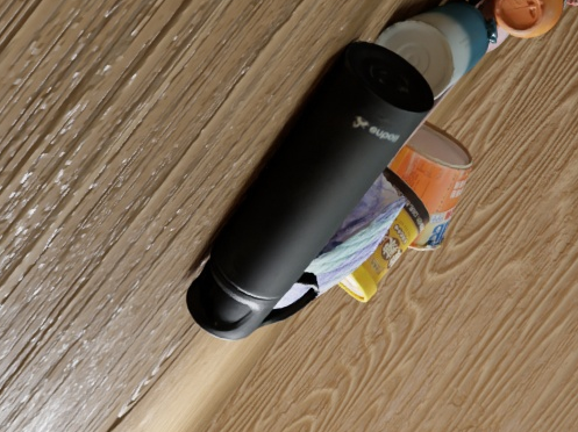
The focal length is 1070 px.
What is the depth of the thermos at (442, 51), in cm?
88.2
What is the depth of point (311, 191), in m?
0.716
